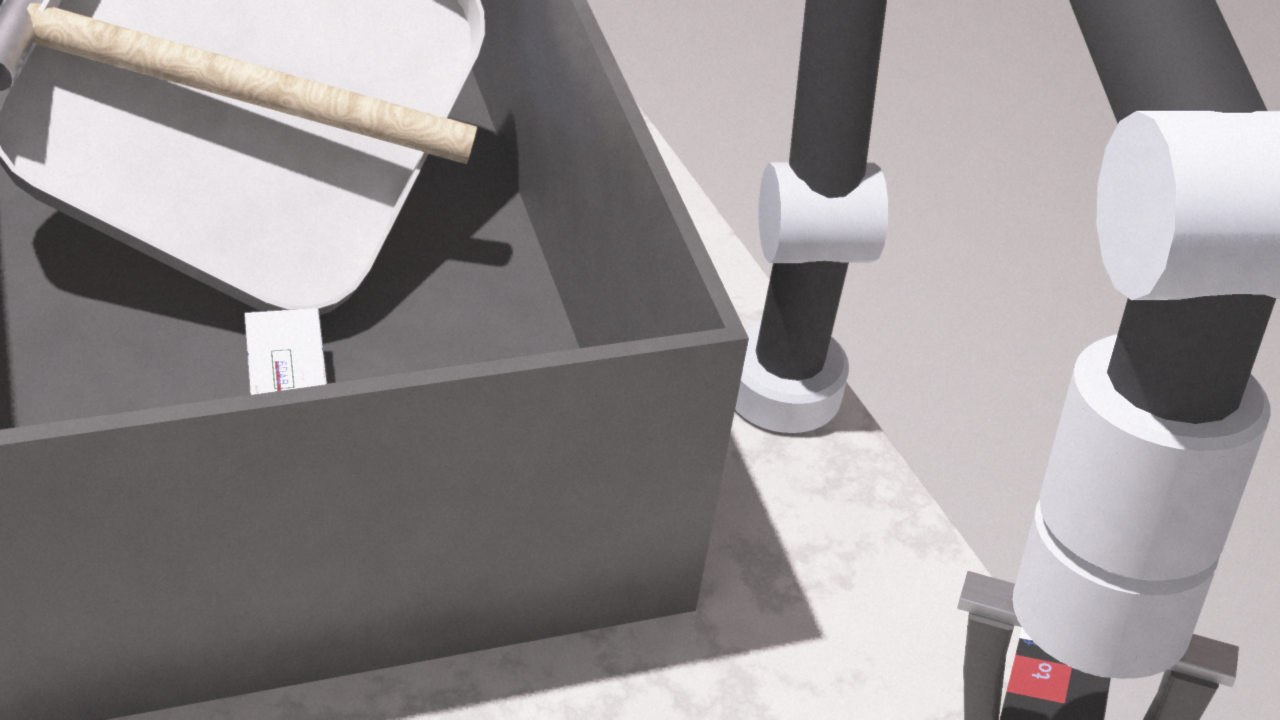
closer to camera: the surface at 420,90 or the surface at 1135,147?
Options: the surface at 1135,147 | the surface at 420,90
the surface at 1135,147
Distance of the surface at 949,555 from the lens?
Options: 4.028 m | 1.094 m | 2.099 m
1.094 m
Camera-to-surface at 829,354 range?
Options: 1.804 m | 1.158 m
1.158 m
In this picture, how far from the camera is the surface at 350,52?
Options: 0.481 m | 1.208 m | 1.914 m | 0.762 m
1.208 m
